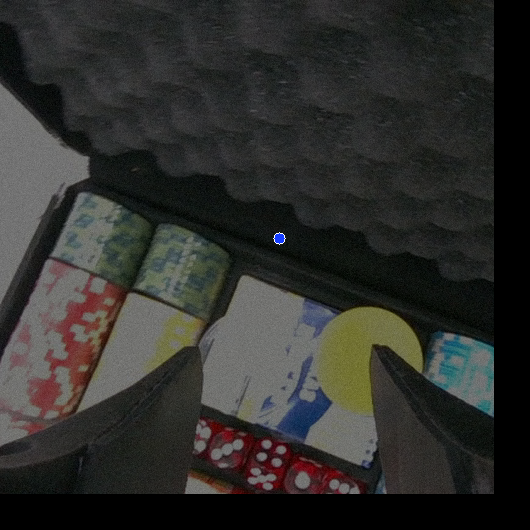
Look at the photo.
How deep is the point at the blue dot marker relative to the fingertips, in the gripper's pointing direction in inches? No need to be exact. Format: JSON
{"answer_in": 3}

